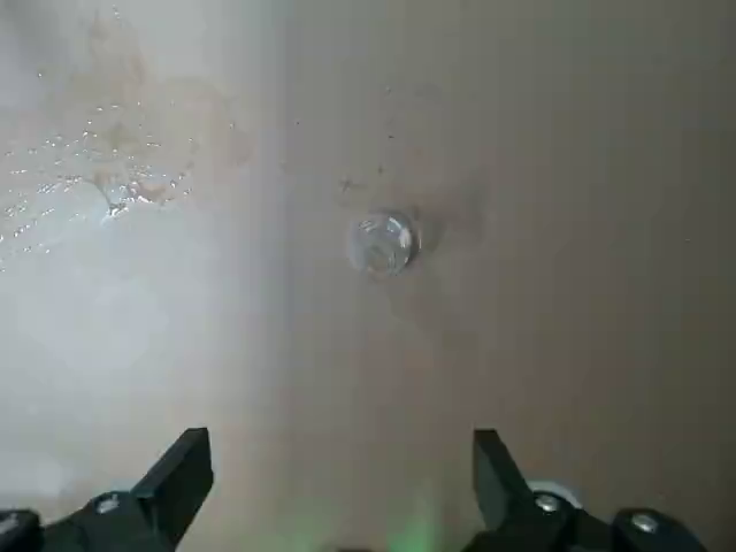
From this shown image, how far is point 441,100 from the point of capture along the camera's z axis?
55.8cm

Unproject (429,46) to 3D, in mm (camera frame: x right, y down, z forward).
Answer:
(74, -285, 546)

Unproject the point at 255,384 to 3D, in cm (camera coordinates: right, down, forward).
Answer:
(-16.3, 15.3, 63.7)

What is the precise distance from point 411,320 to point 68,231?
0.48 meters

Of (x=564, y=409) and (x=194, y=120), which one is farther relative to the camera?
(x=564, y=409)

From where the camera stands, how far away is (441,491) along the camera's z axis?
66.1cm

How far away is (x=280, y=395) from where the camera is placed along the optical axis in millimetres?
639

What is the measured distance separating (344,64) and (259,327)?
36.3cm

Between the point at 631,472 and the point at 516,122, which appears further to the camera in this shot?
the point at 631,472

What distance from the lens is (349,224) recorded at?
59.1cm

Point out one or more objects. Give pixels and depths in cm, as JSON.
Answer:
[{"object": "flask", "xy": [383, 242], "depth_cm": 58.9}]

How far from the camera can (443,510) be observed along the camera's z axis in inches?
26.26

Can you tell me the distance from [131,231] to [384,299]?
14.01 inches

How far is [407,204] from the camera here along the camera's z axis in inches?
22.95

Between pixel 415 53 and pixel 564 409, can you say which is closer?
pixel 415 53

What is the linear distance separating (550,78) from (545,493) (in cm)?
57.0

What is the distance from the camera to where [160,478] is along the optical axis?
110 millimetres

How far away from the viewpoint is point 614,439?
637 mm
